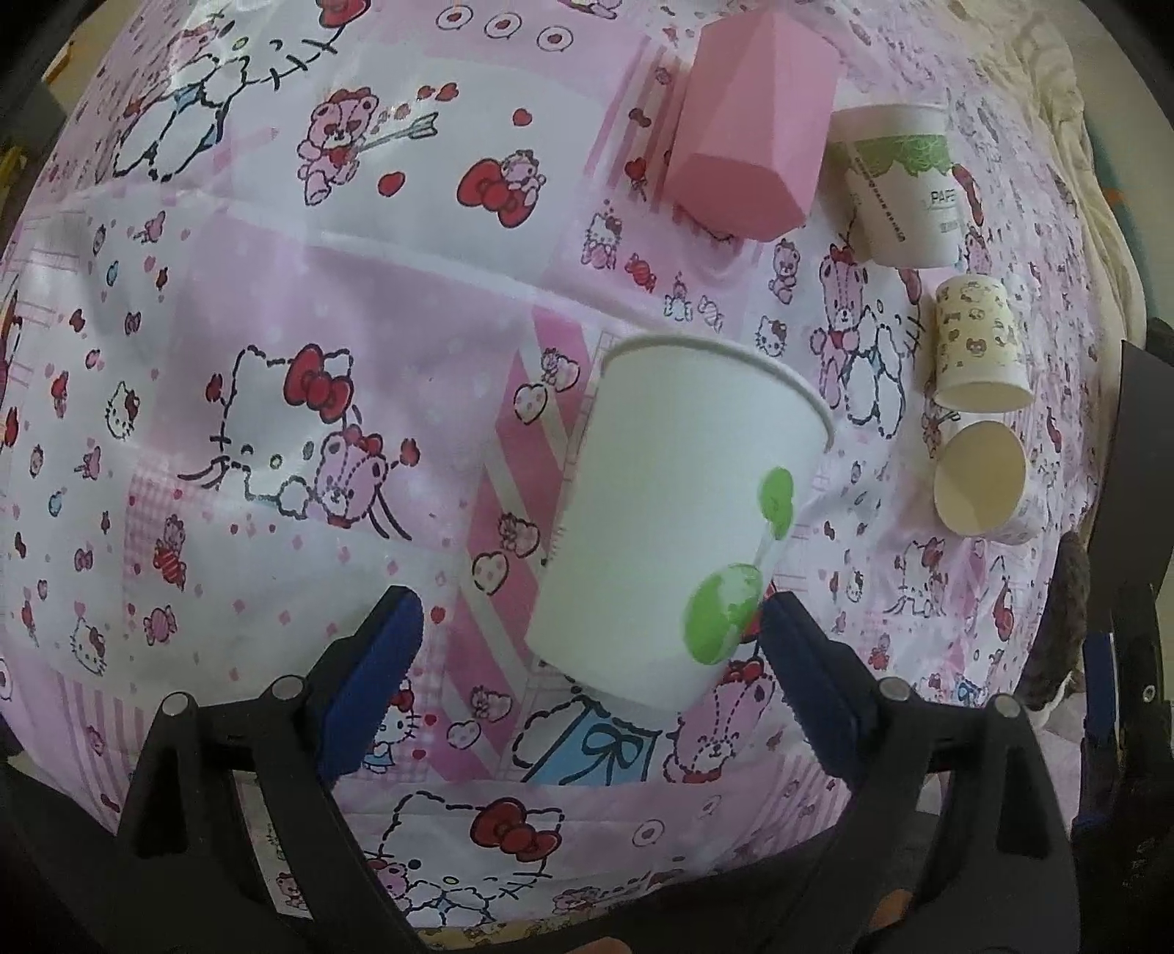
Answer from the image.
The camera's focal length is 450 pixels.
<question>Starting from the centre of the picture, which direction leads away from the pink cartoon-print cloth at (328, 263), right or left?</question>
<answer>right</answer>
<question>Assuming grippers parked at each side edge of the image and the closer one picks things up, will the right gripper pick up the pink cartoon-print cloth at (328, 263)?</question>
<answer>no</answer>
